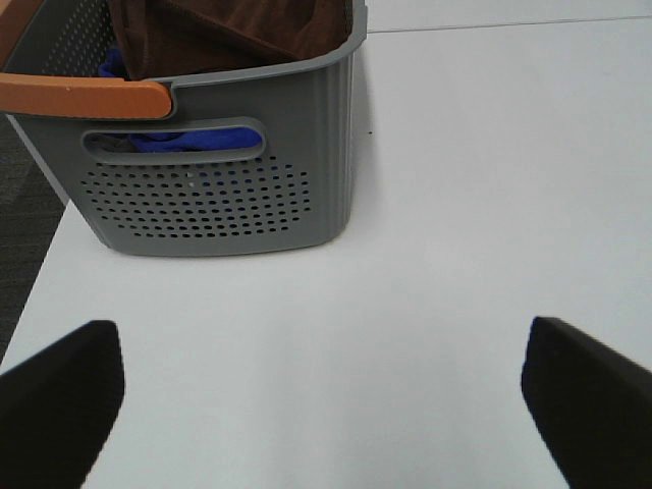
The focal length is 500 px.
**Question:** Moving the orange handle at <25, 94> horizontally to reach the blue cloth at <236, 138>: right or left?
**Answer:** right

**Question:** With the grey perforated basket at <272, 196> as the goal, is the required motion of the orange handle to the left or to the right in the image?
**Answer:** right

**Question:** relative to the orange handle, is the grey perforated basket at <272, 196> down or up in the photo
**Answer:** down

